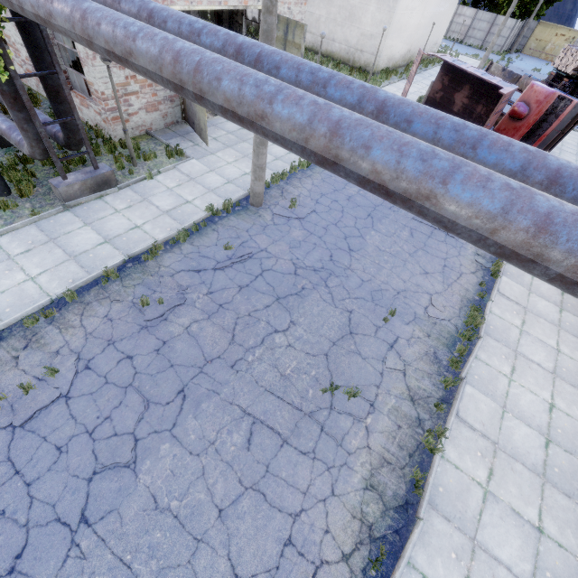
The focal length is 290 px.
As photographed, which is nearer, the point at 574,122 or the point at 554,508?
the point at 554,508

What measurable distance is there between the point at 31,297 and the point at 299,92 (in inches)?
308

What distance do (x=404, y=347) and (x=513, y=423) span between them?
9.37ft

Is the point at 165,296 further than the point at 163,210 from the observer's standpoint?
No

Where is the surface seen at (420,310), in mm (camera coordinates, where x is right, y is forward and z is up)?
(3883, 8539, -627)

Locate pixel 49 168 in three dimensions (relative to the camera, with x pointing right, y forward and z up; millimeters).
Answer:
(-8452, 10188, 4250)

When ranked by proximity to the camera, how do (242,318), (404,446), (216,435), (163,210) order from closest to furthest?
(216,435) → (404,446) → (242,318) → (163,210)

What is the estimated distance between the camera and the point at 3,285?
23.1 ft

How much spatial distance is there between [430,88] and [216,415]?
2502 cm

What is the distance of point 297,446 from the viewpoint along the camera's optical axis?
5770 millimetres

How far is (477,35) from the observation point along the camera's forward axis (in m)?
42.2

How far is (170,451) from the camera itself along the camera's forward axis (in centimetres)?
541

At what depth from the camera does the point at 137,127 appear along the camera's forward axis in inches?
485

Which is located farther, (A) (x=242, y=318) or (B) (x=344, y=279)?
(B) (x=344, y=279)

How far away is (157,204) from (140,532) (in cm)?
874

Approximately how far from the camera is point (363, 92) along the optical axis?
133 inches

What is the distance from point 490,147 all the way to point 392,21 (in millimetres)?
27228

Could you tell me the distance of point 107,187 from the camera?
9898mm

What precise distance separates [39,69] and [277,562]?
12.4 metres

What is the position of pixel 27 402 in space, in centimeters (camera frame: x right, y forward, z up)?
(-503, 556, -218)

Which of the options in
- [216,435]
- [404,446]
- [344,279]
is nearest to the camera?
[216,435]

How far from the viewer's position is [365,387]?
6742 millimetres

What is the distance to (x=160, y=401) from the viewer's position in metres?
5.93
